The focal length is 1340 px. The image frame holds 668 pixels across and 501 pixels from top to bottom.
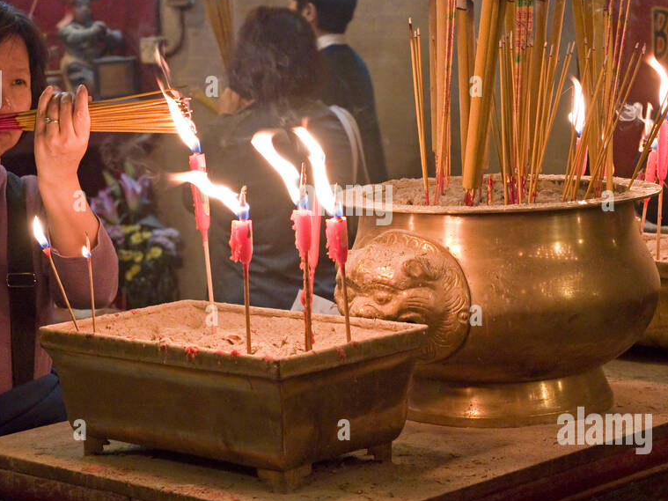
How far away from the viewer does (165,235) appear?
6.40 m

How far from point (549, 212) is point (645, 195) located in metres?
0.22

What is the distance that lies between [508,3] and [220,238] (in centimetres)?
220

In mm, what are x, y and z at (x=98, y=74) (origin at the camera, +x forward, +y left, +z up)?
(6434, 1129, 842)

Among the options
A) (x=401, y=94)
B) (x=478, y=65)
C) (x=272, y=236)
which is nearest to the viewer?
(x=478, y=65)

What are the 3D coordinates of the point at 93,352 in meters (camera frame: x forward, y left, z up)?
(1.76, 0.31, -0.13)

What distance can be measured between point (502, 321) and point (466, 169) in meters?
0.27

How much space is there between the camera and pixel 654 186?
84.4 inches

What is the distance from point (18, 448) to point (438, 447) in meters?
0.59

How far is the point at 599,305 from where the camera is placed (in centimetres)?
192

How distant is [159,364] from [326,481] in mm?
256

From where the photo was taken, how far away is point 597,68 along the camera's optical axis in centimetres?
209

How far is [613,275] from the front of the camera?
6.42 feet

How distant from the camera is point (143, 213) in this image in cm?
647

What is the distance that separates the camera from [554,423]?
197 cm

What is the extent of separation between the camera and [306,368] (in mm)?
1594

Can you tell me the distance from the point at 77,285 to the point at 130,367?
404 millimetres

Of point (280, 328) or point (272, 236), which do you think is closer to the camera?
point (280, 328)

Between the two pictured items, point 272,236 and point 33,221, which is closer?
point 33,221

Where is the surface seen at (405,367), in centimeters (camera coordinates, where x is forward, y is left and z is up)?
(174, -9, -15)

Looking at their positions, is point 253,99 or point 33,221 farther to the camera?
point 253,99

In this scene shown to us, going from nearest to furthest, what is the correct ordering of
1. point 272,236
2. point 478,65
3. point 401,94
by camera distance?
point 478,65 → point 272,236 → point 401,94

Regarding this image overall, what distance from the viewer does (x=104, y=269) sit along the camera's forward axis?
6.94ft
